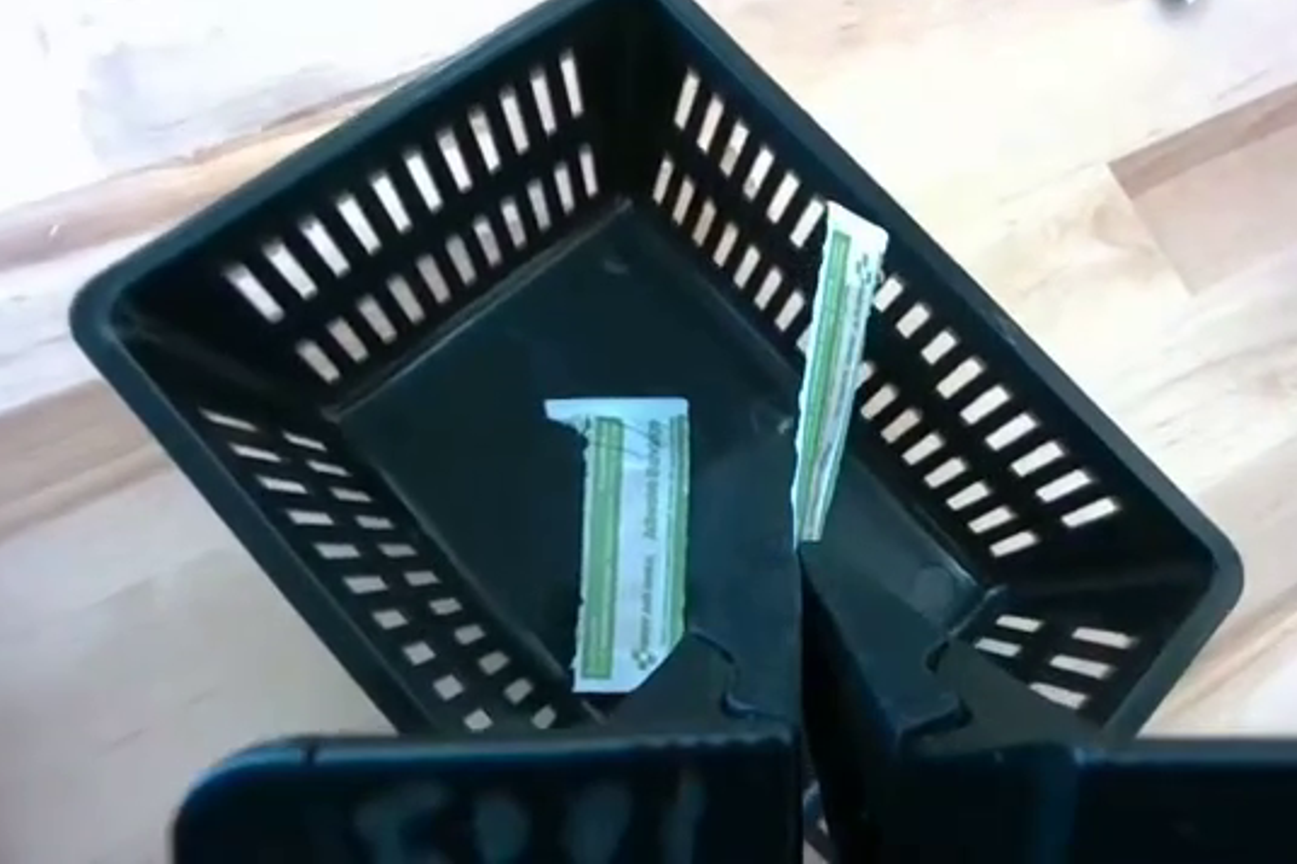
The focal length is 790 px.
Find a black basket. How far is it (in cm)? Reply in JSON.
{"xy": [540, 238], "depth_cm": 17.5}
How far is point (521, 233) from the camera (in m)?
0.171
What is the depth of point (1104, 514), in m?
0.143
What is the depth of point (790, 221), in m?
0.153
